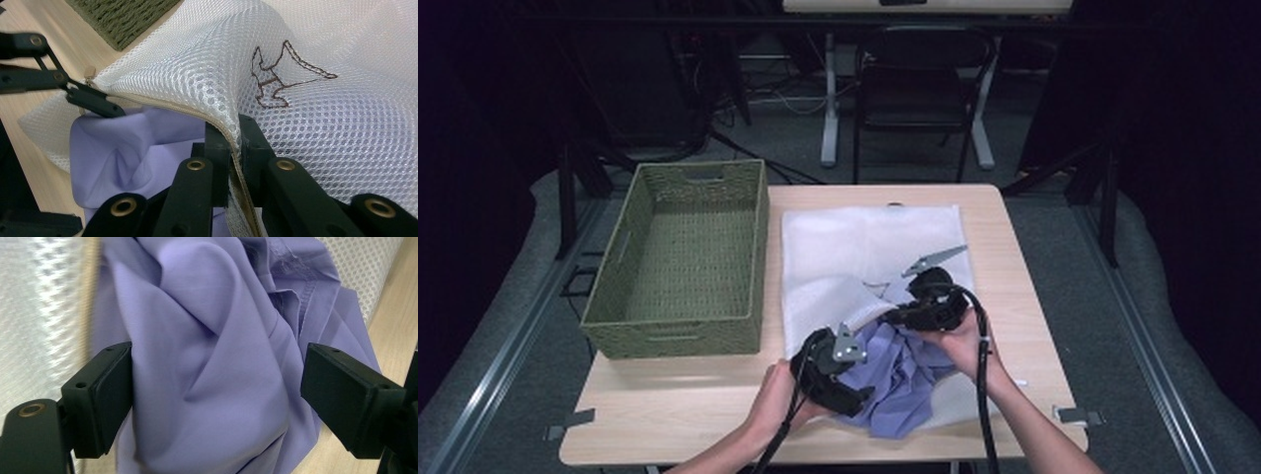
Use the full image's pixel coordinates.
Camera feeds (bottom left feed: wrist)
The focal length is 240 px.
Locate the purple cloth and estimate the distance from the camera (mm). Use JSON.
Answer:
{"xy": [206, 335], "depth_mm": 101}

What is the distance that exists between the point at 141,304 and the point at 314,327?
0.094 metres

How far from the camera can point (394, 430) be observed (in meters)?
0.064

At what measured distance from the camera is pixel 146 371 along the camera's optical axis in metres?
0.085

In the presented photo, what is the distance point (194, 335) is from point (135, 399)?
0.116 feet

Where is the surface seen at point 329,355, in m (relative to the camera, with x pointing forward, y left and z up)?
(0.087, -0.044, 0.000)

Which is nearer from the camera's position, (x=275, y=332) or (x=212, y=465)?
(x=212, y=465)

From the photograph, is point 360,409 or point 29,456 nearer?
point 29,456

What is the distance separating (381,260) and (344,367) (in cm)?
15.6

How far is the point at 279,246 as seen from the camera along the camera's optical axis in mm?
119

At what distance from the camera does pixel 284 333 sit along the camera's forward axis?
0.115 m

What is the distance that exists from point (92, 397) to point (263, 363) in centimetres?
6.5

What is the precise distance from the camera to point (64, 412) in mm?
65

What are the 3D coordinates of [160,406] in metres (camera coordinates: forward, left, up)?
(0.087, 0.018, -0.019)

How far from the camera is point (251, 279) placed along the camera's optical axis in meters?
0.106

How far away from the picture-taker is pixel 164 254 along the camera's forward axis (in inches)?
3.77

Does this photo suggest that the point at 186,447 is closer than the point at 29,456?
No

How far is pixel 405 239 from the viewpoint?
0.212 m
